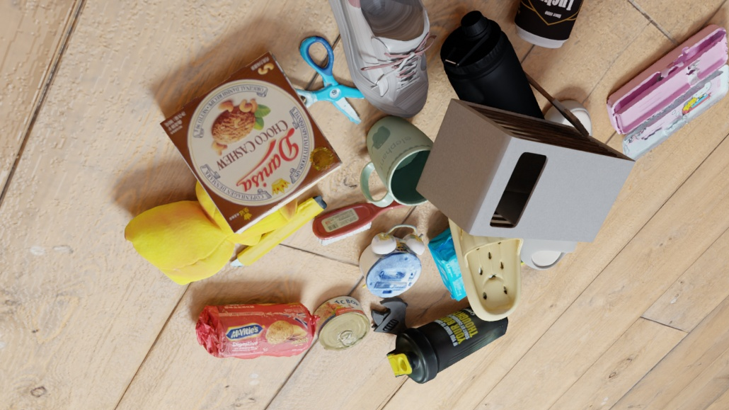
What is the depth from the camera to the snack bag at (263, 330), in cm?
94.5
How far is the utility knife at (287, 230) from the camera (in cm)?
88.2
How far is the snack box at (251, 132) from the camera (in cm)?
72.0
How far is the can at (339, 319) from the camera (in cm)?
103.4
